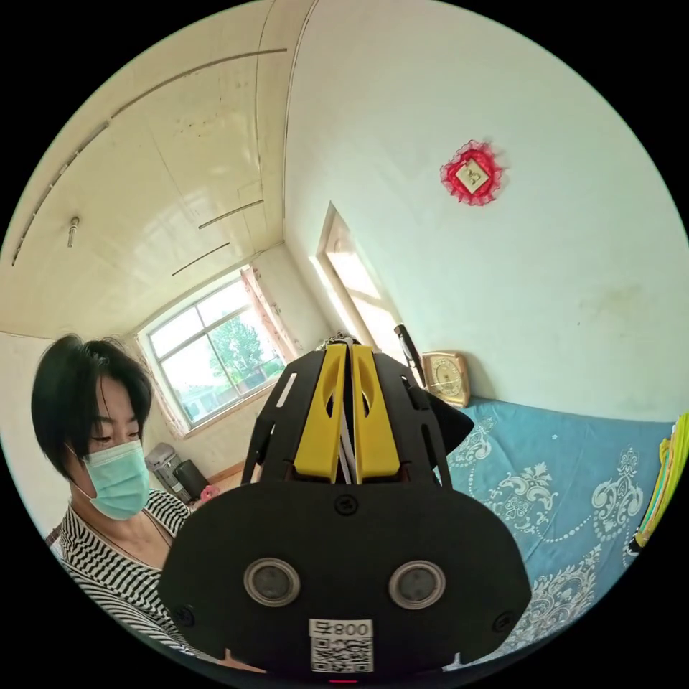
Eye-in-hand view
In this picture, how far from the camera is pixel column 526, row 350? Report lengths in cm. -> Approximately 61.6 cm.
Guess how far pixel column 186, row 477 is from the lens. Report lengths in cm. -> Approximately 250.7 cm.
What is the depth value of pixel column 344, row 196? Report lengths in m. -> Approximately 1.095 m.
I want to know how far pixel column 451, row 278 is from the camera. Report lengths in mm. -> Approximately 804 mm.
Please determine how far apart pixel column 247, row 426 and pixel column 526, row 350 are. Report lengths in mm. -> Approximately 3673 mm.
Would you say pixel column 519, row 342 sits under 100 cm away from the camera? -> Yep.
